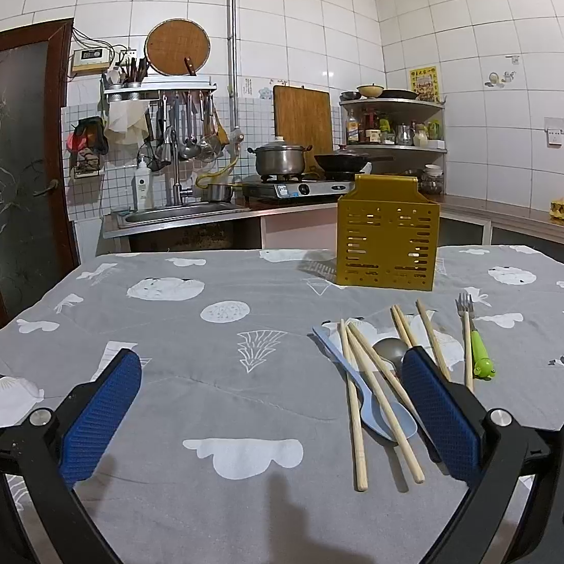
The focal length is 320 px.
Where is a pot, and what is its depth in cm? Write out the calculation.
Position in the image: (280, 159)
Opposite edges: (255, 160), (304, 159)
Span in the image = sqrt((304 - 255)**2 + (160 - 159)**2) = 49 px
Actual span ~ 24.4 cm
Depth = focal length * actual span / span in the image = 320 * 24.4 / 49 = 159.3 cm
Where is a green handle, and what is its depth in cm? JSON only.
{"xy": [482, 355], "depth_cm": 24.9}
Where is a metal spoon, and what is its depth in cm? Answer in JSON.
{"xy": [388, 349], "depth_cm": 29.2}
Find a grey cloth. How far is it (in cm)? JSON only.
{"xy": [218, 347], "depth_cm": 31.5}
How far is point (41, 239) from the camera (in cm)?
135.3
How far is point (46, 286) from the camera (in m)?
1.416
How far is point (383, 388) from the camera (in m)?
0.240
